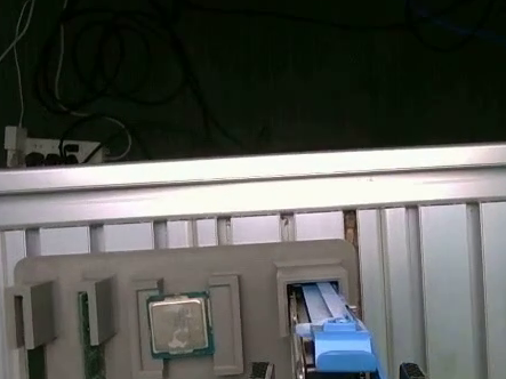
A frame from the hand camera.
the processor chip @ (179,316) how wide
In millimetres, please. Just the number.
34

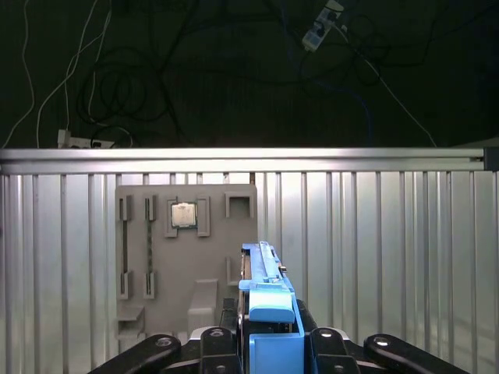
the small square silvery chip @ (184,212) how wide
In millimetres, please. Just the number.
34

